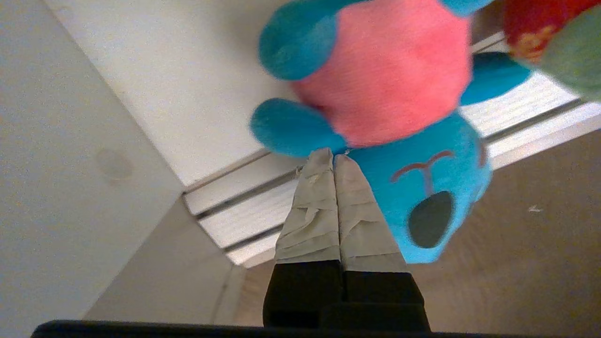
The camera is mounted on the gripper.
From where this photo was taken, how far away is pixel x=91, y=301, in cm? 16.0 centimeters
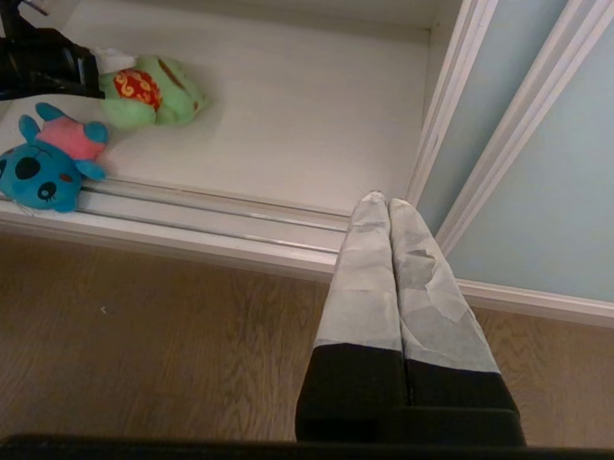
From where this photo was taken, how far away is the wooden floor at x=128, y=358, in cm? 73.5 centimeters
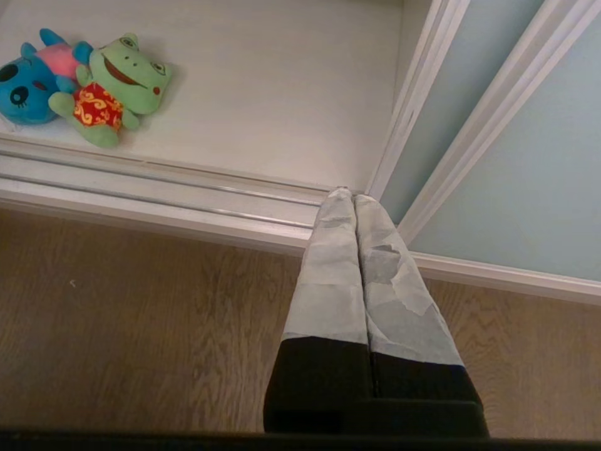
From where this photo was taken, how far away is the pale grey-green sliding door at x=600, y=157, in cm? 35.0 centimeters
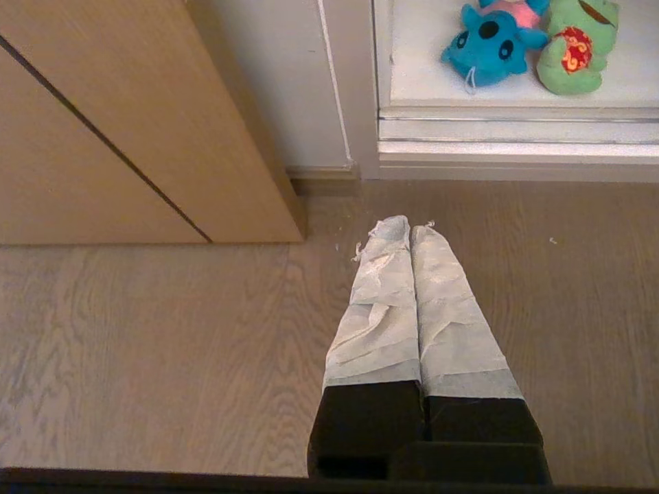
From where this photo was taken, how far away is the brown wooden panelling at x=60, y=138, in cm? 50.4 centimeters
